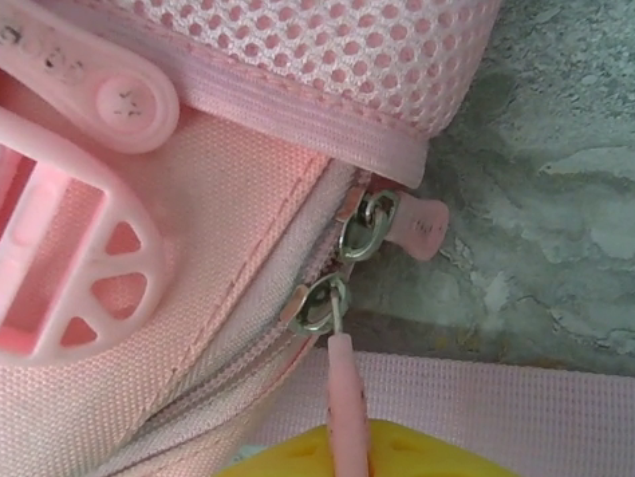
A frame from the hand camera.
**Please tell me the depth of the point at (x=566, y=67) as seen from the camera. Measure in cm. Tell me briefly.**
The camera is 12.7 centimeters from the point at (x=566, y=67).

**How far off is the point at (x=497, y=290) from whoever took this picture (cm)? Tell me briefly.**
Looks like 13.0 centimeters.

**camera distance: the point at (x=610, y=184) less than the point at (x=50, y=182)? Yes or no?**
no

